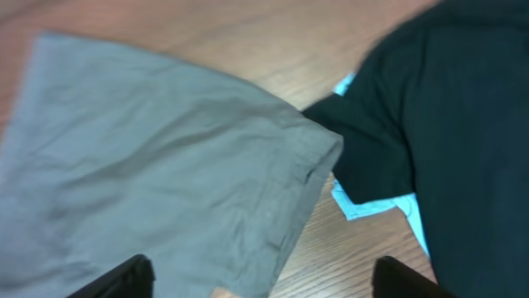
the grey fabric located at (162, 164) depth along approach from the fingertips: 337 millimeters
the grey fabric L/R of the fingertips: left
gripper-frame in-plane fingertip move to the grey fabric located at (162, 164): 155 millimeters left, then 119 millimeters down
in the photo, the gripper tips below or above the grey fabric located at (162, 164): below
